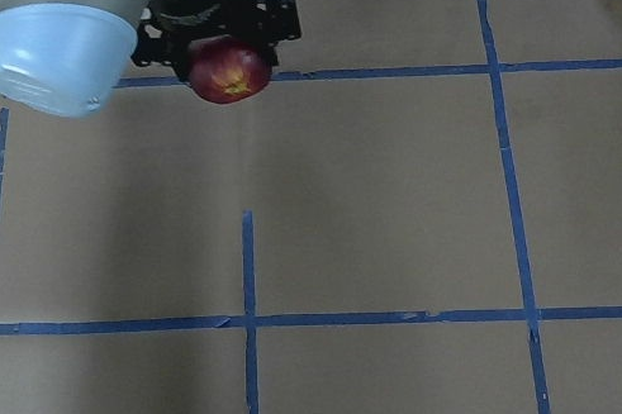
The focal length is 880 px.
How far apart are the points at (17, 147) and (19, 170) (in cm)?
2.3
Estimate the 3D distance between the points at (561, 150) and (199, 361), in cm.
39.0
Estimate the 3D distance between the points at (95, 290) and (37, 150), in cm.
15.4
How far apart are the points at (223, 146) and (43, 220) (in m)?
0.185
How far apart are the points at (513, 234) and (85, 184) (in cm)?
40.1
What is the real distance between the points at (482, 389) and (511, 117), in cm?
25.6
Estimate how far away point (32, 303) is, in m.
0.801
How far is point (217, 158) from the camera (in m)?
0.852
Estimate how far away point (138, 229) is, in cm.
82.6
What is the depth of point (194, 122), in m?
0.867
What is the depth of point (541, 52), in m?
0.876
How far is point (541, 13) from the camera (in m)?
0.898
